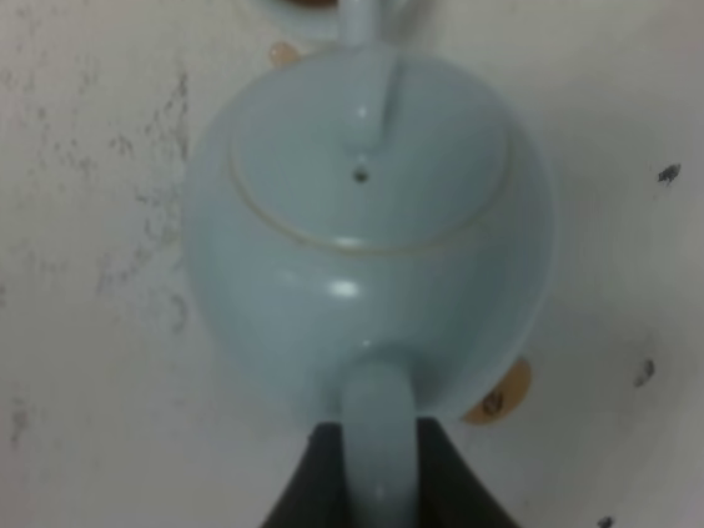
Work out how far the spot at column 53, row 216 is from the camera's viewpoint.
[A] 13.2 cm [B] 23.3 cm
[B] 23.3 cm
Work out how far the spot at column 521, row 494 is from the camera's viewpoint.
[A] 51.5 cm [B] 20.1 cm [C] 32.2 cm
[C] 32.2 cm
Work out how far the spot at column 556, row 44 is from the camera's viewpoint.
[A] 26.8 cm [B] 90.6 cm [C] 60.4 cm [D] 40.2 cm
[A] 26.8 cm
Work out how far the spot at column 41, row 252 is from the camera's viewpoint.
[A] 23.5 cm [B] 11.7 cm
[A] 23.5 cm
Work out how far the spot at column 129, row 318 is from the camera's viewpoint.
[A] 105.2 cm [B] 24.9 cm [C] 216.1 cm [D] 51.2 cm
[B] 24.9 cm
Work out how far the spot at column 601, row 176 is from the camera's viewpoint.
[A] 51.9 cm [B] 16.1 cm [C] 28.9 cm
[C] 28.9 cm
